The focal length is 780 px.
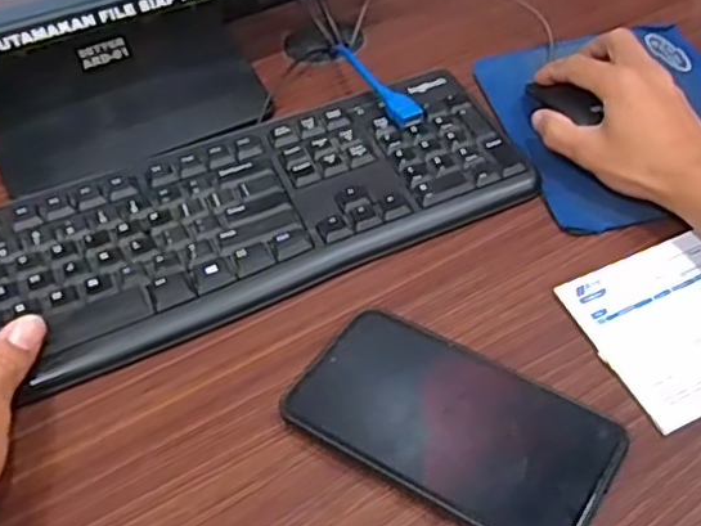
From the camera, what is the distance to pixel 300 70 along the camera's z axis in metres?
0.642

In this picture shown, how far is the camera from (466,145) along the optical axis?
516 mm

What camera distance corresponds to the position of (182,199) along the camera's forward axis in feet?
1.699

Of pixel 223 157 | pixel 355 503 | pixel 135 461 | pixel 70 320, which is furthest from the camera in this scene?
pixel 223 157

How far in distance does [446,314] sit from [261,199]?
0.144 meters

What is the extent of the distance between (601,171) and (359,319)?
17.6 centimetres

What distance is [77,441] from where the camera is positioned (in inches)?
16.97

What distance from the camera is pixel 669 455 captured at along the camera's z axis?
1.189 feet

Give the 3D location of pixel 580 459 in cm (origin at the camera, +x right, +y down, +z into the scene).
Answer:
(10.9, 9.3, 35.8)

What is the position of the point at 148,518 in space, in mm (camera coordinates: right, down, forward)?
(-92, 120, 393)

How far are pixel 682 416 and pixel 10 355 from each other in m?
0.340

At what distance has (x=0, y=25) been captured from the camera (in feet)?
1.822

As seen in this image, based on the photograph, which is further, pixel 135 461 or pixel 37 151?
pixel 37 151

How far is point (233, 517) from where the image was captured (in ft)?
1.260

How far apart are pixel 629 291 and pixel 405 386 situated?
142 mm

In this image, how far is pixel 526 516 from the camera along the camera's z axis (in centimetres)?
34.8

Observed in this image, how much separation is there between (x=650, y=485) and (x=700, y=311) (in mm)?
114

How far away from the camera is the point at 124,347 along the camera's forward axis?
0.458 m

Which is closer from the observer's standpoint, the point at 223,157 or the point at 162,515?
the point at 162,515

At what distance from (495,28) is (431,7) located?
0.193ft

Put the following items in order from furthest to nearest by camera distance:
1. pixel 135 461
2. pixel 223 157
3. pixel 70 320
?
pixel 223 157, pixel 70 320, pixel 135 461

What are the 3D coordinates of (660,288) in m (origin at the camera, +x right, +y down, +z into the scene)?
(0.179, 0.015, 0.431)

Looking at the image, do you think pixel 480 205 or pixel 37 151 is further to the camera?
pixel 37 151
